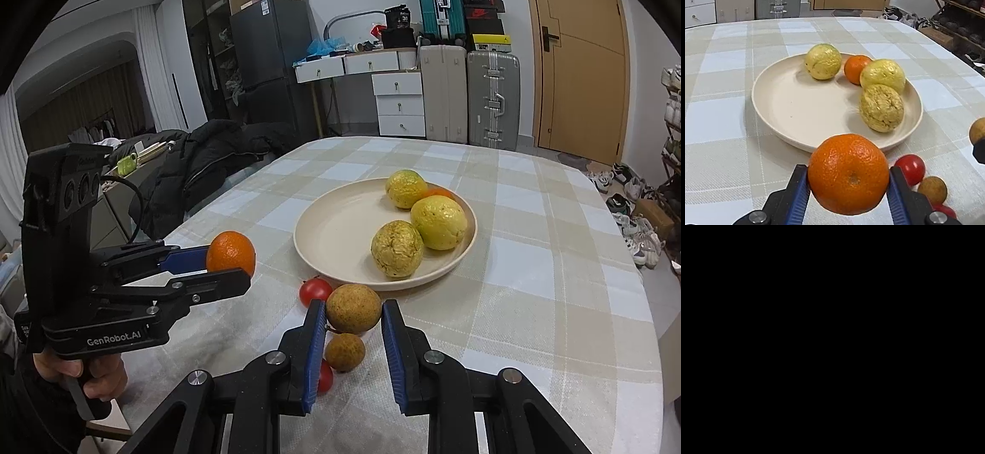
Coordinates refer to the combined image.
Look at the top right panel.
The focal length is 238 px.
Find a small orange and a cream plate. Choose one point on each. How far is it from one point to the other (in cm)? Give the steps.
Small orange: at (857, 69), depth ~ 35.0 cm
Cream plate: at (791, 114), depth ~ 29.1 cm
Gap in the image plane ~ 10.7 cm
Depth gap = 35.0 - 29.1 = 5.9 cm
Distance = sqrt(gap in the image plane**2 + depth gap**2) = sqrt(10.7**2 + 5.9**2) = 12.2 cm
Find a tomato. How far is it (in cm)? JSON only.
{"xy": [910, 168], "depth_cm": 21.5}
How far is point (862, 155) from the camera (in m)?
0.109
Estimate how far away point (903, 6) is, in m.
3.074
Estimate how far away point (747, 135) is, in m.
0.255
